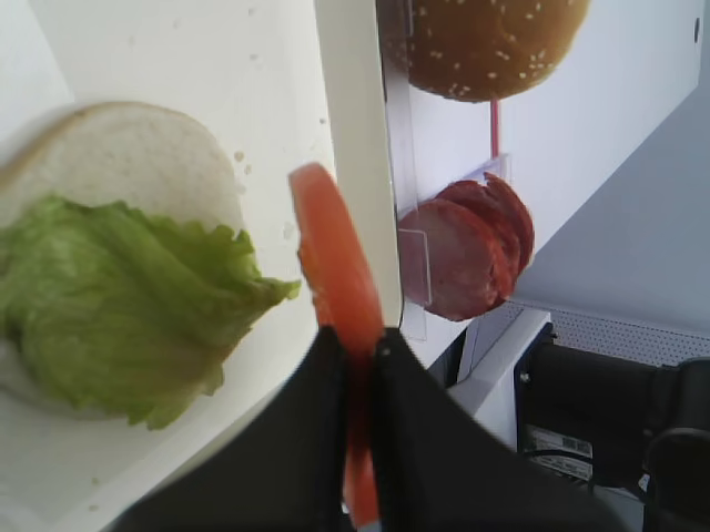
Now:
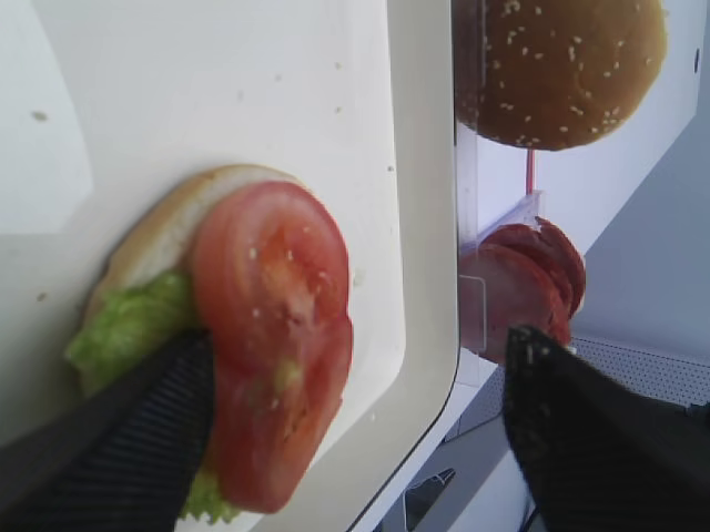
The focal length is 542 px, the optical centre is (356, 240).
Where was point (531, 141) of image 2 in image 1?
[463, 90]
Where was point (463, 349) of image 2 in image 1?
[408, 301]
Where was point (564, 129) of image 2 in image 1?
[492, 75]
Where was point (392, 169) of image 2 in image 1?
[324, 121]
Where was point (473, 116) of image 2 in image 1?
[406, 67]
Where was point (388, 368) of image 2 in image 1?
hidden
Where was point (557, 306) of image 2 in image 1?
[498, 258]
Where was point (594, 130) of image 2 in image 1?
[522, 75]
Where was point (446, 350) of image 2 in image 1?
[390, 299]
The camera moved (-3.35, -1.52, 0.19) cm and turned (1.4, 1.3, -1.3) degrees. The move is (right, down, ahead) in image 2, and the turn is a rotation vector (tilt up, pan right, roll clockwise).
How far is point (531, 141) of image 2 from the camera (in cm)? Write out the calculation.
In image 1: (463, 90)
Lens distortion: small
Corrected for the turn = (463, 90) rotated by (-1.4, -1.3, 1.3) degrees = (453, 107)
Parallax in x = 453 - 531 = -78 px
Pixels from centre = 453 - 356 = 97 px
Depth = (focal length × move right - pixels from centre × move ahead) / parallax = (542 × (-3.35) - 97 × 0.19) / (-78) = (-1815.7 - 18.43) / (-78) = -1834.13 / (-78) = 23.5 cm
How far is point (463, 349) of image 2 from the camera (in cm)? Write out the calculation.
In image 1: (408, 301)
Lens distortion: small
Corrected for the turn = (408, 301) rotated by (-1.4, -1.3, 1.3) degrees = (394, 315)
Parallax in x = 394 - 463 = -69 px
Pixels from centre = 394 - 356 = 38 px
Depth = (focal length × move right - pixels from centre × move ahead) / parallax = (542 × (-3.35) - 38 × 0.19) / (-69) = (-1815.7 - 7.22) / (-69) = -1822.92 / (-69) = 26.4 cm
